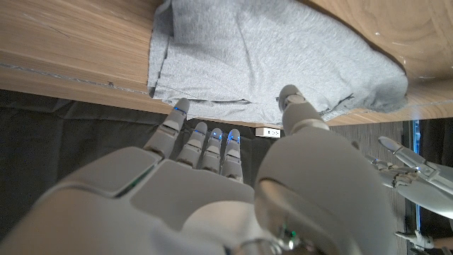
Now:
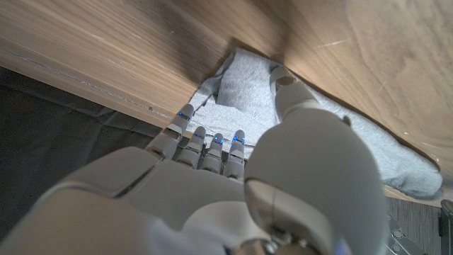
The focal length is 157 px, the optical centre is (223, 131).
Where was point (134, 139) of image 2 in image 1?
[105, 127]
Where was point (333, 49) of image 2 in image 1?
out of view
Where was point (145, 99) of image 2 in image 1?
[99, 71]
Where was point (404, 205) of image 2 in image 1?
[374, 130]
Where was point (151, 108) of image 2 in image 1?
[111, 84]
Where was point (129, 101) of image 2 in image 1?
[83, 80]
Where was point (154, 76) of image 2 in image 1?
[94, 29]
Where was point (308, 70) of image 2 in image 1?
out of view
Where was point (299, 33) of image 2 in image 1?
out of view
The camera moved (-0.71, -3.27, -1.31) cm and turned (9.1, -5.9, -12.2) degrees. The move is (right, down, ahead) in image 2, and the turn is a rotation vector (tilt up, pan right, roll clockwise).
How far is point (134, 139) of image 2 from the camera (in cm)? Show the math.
Match in image 1: (105, 127)
Lens distortion: small
Without the rotation = (105, 127) rotated by (-9.1, 5.9, 12.2) degrees = (129, 130)
Disparity in y = 130 - 139 = -9 px, too small to triangulate
Depth: about 62.7 cm
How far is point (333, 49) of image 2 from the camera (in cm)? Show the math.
Match in image 1: out of view, so can't triangulate
Depth: about 10.4 cm
